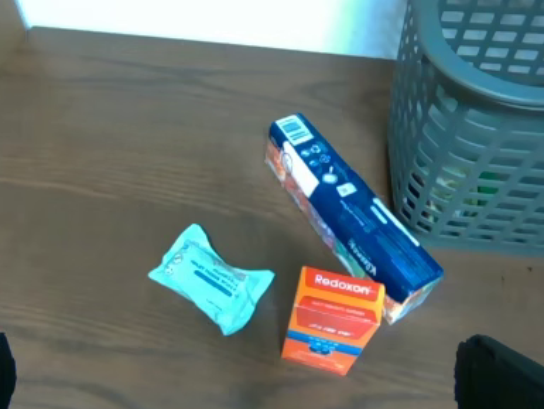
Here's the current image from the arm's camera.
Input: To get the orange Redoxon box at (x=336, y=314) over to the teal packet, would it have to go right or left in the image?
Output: left
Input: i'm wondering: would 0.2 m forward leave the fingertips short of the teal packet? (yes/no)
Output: yes
